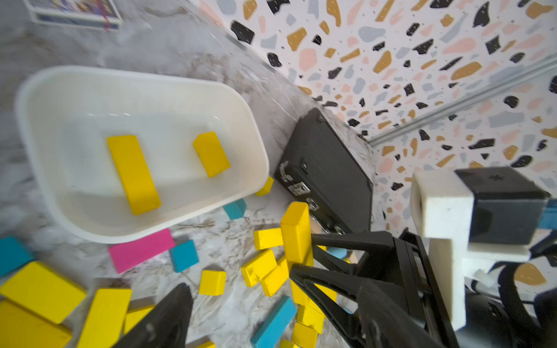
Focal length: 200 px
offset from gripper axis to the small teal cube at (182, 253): 118 mm to the left, 101 mm down.
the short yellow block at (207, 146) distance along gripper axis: 218 mm.
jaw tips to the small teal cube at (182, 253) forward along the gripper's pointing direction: 122 mm.
